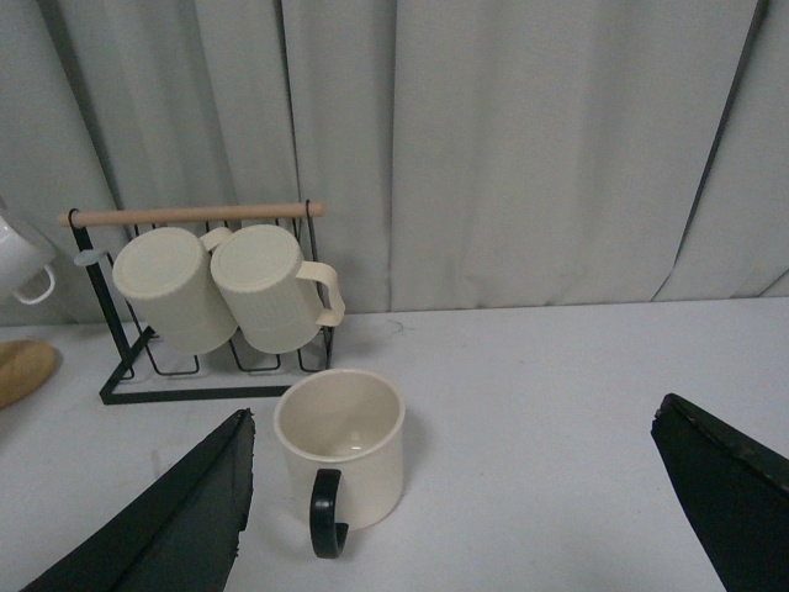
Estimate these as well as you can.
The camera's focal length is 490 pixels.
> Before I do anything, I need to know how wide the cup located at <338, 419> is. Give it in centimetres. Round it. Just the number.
8
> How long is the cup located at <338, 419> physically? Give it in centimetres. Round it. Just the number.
12
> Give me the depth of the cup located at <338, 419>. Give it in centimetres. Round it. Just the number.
42
